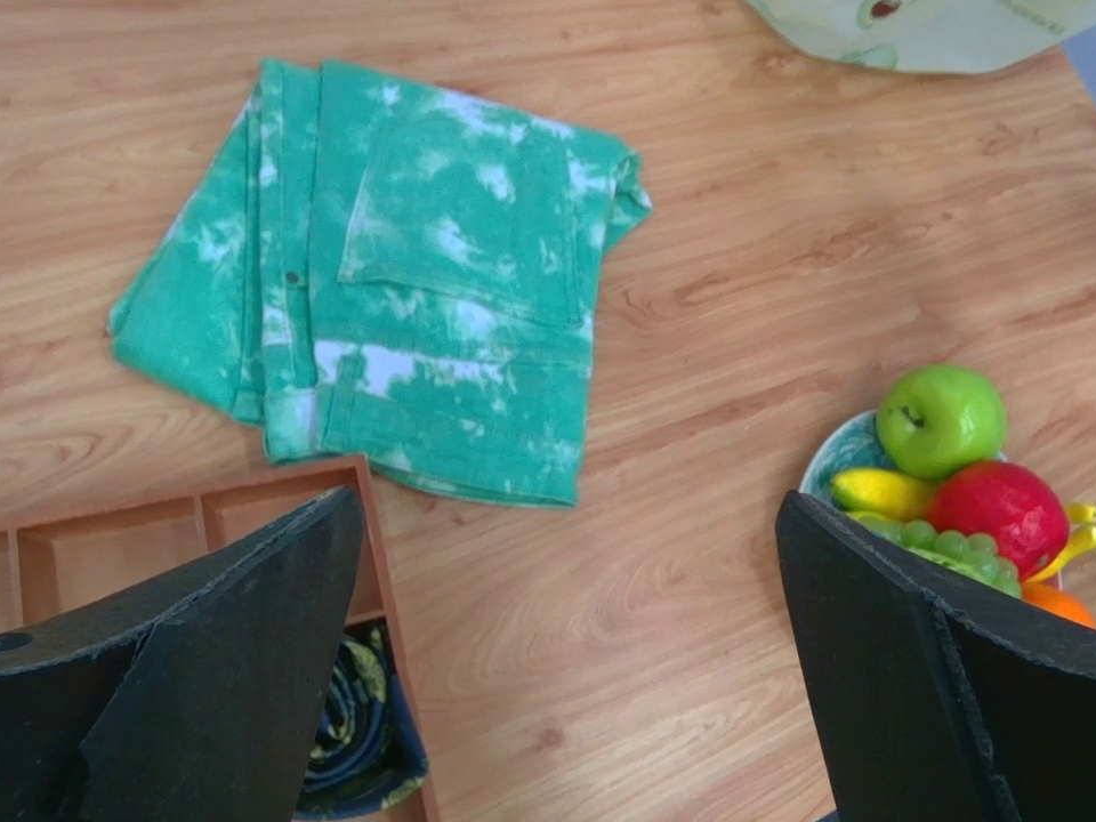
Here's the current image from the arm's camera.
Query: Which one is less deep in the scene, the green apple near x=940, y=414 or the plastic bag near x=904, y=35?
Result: It's the green apple.
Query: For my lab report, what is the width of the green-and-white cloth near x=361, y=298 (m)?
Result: I'd say 0.273 metres.
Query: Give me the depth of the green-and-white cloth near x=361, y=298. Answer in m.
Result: About 0.461 metres.
